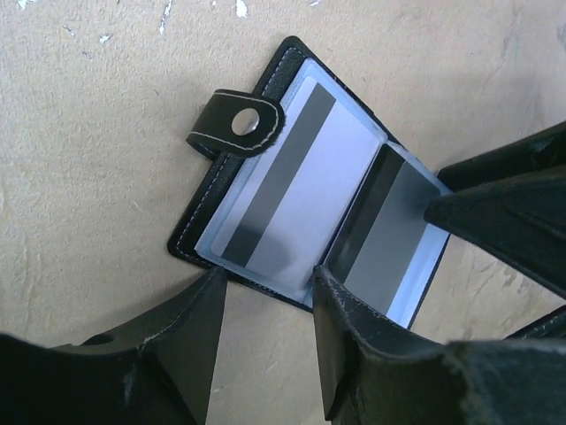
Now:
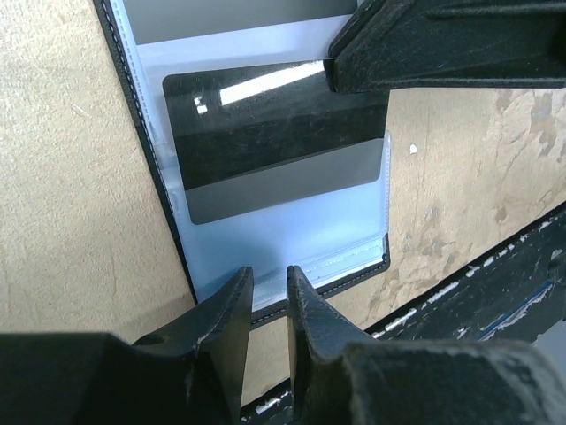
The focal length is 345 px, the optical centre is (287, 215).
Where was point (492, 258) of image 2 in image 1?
hidden
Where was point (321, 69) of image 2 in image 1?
moved
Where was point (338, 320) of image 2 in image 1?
on the gripper
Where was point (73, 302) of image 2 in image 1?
hidden
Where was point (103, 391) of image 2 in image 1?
on the gripper
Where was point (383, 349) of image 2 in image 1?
on the gripper
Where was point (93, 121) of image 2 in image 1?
[143, 215]
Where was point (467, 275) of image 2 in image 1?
hidden
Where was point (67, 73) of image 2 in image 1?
[134, 174]
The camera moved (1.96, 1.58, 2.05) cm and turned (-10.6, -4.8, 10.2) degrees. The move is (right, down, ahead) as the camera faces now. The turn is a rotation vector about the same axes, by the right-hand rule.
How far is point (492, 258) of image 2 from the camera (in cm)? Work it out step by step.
Same point in image 1: hidden, so can't triangulate
Estimated depth ≈ 25.0 cm
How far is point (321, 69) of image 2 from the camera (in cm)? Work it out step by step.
Same point in image 1: it moved, so can't triangulate
Estimated depth ≈ 13.7 cm
